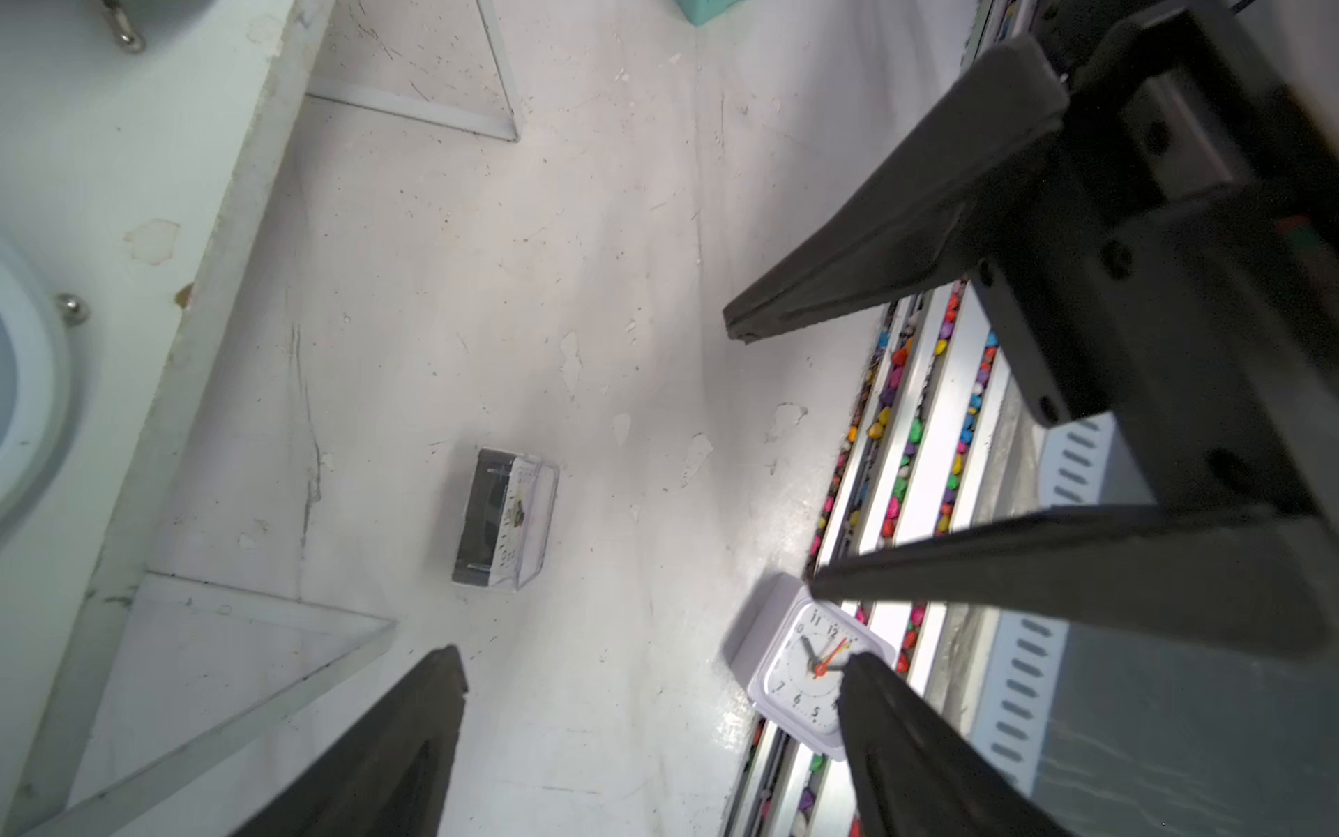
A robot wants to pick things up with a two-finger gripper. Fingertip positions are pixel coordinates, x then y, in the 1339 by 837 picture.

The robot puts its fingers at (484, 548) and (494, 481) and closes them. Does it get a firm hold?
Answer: No

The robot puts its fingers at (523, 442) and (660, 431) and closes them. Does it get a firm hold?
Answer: No

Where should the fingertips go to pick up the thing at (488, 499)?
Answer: [[437, 510], [574, 530]]

